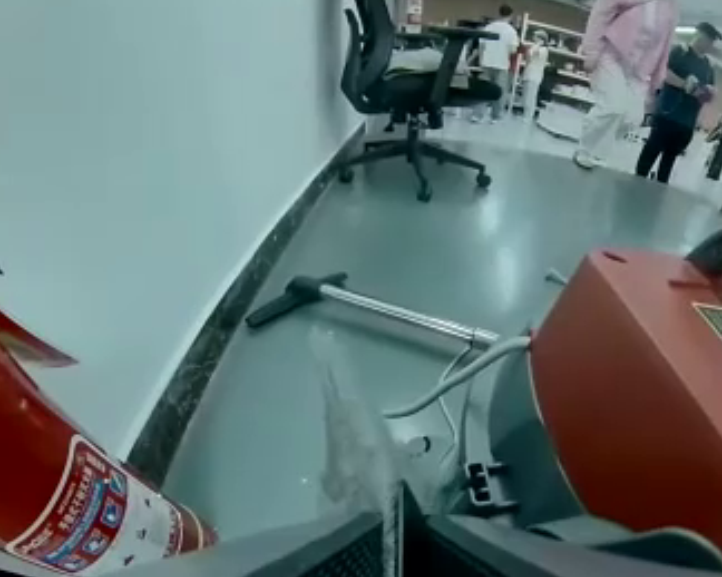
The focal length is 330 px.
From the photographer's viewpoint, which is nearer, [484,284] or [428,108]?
[484,284]

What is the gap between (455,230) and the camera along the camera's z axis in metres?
1.16

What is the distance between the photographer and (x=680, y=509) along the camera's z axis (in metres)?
0.06

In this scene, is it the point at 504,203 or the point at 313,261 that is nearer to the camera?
the point at 313,261

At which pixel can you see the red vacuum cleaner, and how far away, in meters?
(694,417), 0.065 meters

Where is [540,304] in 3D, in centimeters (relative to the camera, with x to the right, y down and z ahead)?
(47.7, 2.9, 82.4)

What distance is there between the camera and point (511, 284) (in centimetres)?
89.8

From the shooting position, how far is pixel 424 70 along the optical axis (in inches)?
44.92

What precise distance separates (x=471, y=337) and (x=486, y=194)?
1049 millimetres

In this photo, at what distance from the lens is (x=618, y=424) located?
9.2cm

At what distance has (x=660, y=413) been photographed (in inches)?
3.03

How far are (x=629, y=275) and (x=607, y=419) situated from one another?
2.55 inches

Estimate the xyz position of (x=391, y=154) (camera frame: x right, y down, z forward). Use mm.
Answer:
(130, -622, 1546)

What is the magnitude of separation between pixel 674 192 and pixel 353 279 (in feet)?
9.16

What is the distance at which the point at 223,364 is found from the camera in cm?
65.3

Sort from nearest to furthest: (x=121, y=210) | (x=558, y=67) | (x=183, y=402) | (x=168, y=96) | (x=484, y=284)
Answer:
(x=121, y=210) → (x=168, y=96) → (x=183, y=402) → (x=484, y=284) → (x=558, y=67)

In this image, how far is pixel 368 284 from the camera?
89.4cm

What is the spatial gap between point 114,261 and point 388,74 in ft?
3.65
